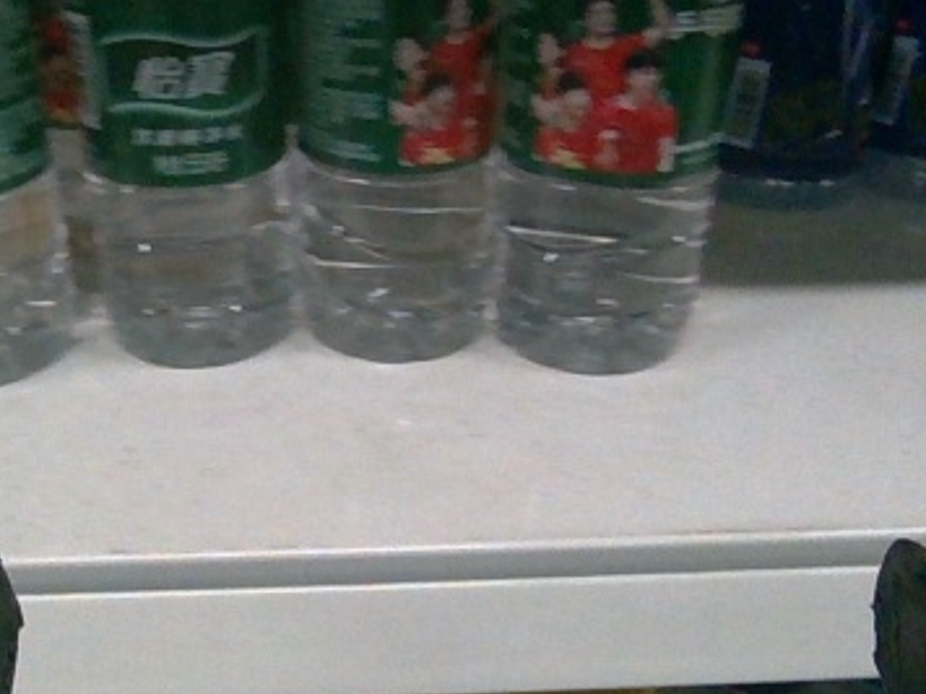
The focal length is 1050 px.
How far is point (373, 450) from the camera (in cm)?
28.9
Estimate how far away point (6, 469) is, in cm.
28.3
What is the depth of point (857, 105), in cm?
42.3
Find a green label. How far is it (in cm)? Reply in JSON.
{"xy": [394, 40], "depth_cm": 27.5}
